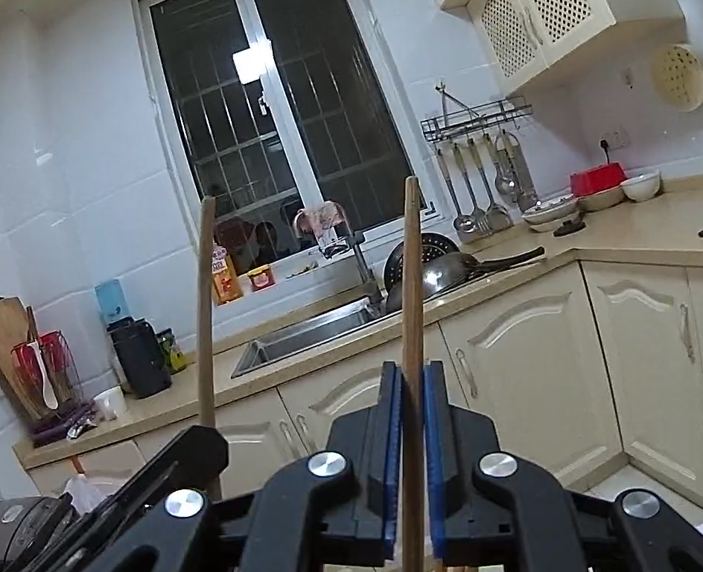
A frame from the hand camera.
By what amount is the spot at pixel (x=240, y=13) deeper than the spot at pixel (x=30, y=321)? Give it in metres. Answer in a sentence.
Relative to the camera, the spot at pixel (x=240, y=13) is deeper than the spot at pixel (x=30, y=321) by 0.45 m.
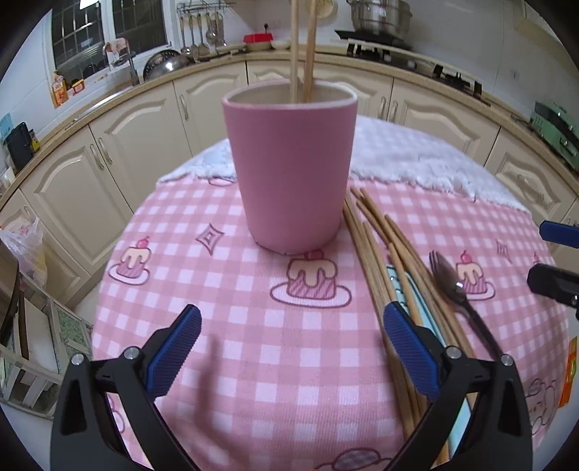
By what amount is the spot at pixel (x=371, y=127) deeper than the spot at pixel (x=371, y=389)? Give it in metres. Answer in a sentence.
Relative to the camera, the spot at pixel (x=371, y=127) is deeper than the spot at pixel (x=371, y=389) by 0.21 m.
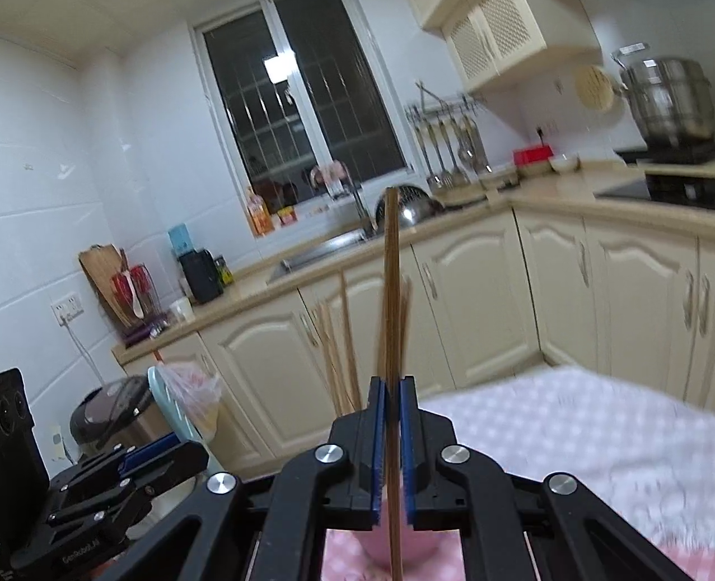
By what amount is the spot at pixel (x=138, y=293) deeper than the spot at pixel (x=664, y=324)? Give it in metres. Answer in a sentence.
Relative to the camera, the spot at pixel (x=138, y=293) is deeper than the spot at pixel (x=664, y=324) by 0.68 m.
